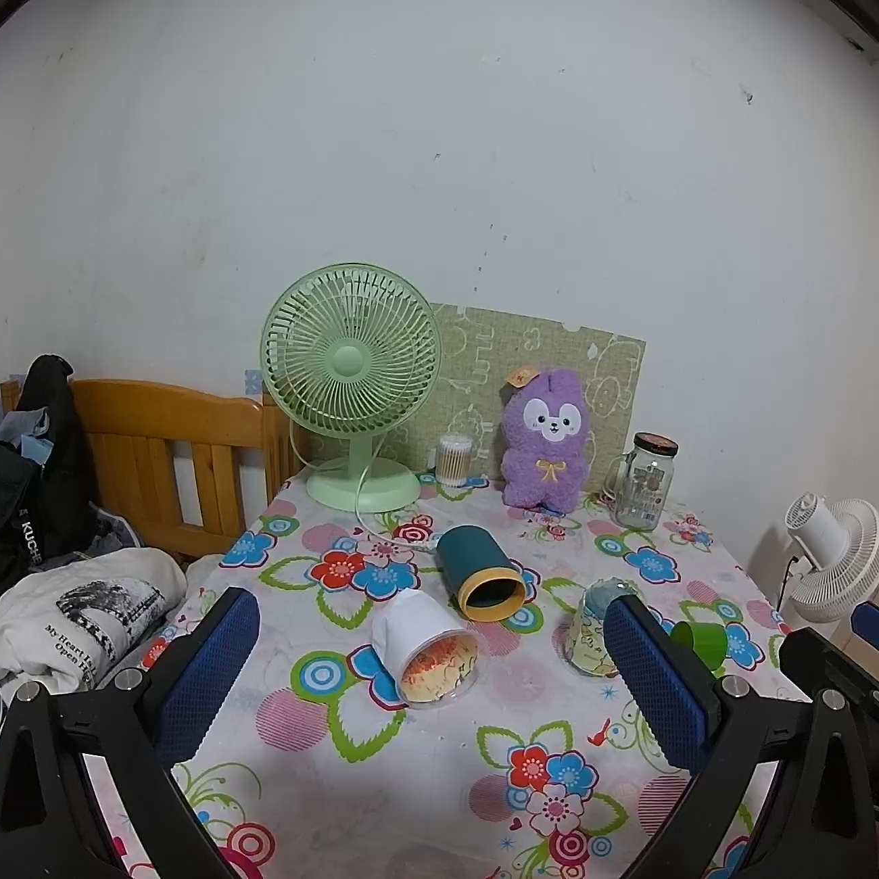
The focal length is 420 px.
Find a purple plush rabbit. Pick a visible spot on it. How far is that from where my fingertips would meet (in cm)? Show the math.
Where the fingertips would meet: at (427, 580), depth ≈ 13.1 cm
Purple plush rabbit: at (545, 443), depth ≈ 59.9 cm
Ahead = object depth - fingertip depth = 59.9 - 13.1 = 46.8 cm
Right of the fingertips ≈ 17.4 cm
Down from the fingertips ≈ -7.8 cm
Straight-line distance = sqrt(ahead^2 + right^2 + down^2) = sqrt(46.8^2 + 17.4^2 + (-7.8)^2) = 50.5 cm
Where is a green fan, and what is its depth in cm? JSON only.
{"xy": [353, 378], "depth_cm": 46.0}
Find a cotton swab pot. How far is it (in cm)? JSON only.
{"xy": [454, 459], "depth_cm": 67.1}
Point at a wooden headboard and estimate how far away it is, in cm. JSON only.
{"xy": [168, 453], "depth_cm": 72.5}
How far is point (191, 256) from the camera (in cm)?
59.6
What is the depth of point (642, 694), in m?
0.081
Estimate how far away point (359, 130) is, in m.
0.511
